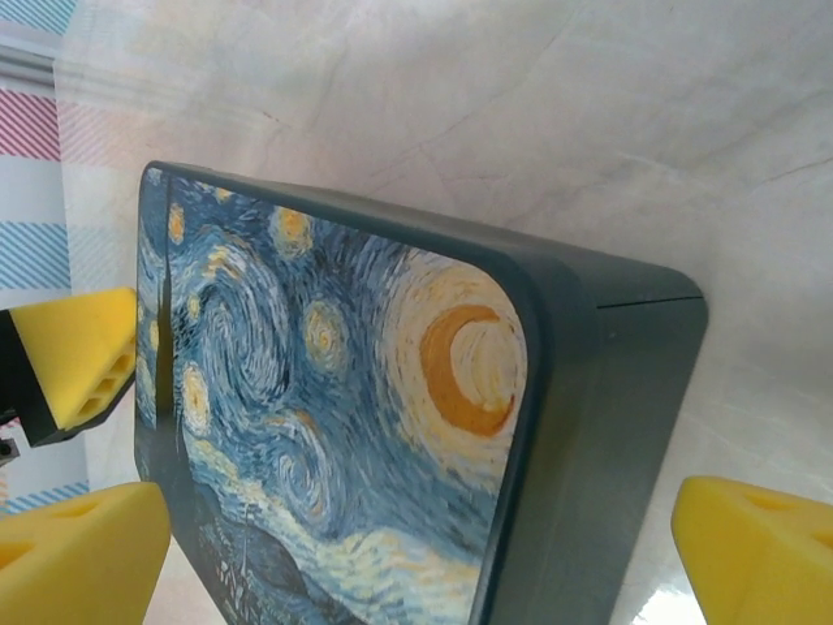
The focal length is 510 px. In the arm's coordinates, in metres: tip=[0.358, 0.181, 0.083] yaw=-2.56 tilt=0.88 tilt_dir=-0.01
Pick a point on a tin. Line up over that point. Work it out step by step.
Tin: at (339, 391)
Going straight down, the gripper lands at: (418, 507)
Gap right in the image ≈ -0.017 m
Gap up in the image ≈ 0.020 m
Image right, in the arm's axes = (cos(yaw), sin(yaw)) = (cos(-2.56), sin(-2.56)) = (-0.836, -0.549)
Image up, in the arm's axes = (-sin(yaw), cos(yaw)) = (0.549, -0.836)
Move = gap right · image right + gap up · image up = -0.017 · (-0.836, -0.549) + 0.020 · (0.549, -0.836) = (0.025, -0.007) m
Target = tip + move = (0.358, 0.181) + (0.025, -0.007) = (0.383, 0.174) m
Distance to move = √(0.025² + (-0.007)²) = 0.026 m
Lined up before the move (within 0.02 m)? 0.026 ≥ 0.02, so no
